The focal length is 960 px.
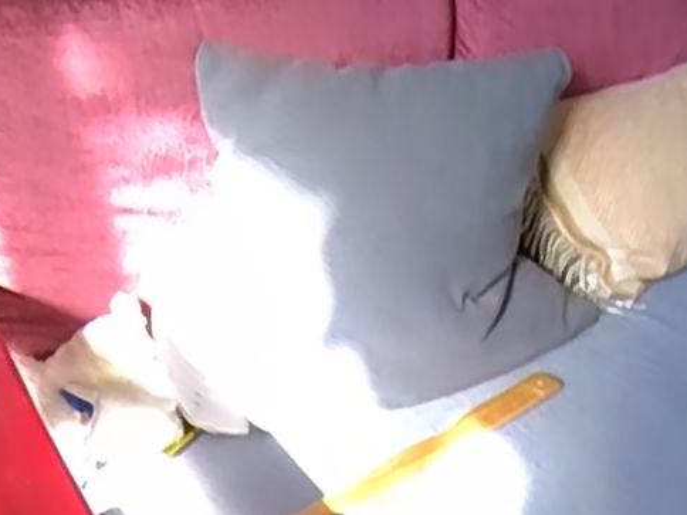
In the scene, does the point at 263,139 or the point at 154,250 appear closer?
the point at 263,139

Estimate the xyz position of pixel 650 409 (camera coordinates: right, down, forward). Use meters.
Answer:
(0.313, 0.155, 0.979)

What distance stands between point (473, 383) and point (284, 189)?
28.9cm

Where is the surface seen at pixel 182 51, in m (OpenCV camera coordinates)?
(-0.157, -0.201, 0.938)

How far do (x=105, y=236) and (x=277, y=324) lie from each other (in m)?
0.198

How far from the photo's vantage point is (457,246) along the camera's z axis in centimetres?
96.9

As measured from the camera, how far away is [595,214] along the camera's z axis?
1178mm

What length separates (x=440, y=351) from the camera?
972 mm

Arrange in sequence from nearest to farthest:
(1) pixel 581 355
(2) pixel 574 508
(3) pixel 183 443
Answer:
(2) pixel 574 508, (3) pixel 183 443, (1) pixel 581 355

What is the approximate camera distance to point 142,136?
946mm

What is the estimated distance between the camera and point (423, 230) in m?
0.951

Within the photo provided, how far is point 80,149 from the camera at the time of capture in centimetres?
90.8

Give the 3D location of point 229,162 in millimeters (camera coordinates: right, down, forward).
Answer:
(-111, -92, 933)

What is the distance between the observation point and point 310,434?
94.8 cm

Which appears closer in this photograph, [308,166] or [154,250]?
[308,166]

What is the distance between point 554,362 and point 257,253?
35.4 centimetres

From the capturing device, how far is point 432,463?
2.926 ft

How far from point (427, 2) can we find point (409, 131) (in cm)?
22.1

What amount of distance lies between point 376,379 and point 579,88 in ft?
1.779

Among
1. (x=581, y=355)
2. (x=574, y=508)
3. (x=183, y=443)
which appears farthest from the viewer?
(x=581, y=355)

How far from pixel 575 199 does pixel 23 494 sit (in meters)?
0.784

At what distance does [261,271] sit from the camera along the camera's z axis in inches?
36.91
